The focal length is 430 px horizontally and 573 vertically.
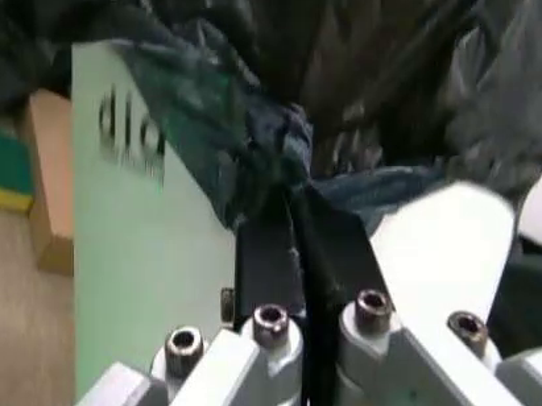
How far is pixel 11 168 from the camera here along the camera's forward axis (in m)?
0.637

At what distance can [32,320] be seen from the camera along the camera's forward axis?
553 mm

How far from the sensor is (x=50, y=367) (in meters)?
0.540

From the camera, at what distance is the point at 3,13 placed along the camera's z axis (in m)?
0.659

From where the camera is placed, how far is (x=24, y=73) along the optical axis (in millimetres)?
707

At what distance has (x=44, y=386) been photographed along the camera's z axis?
0.521m
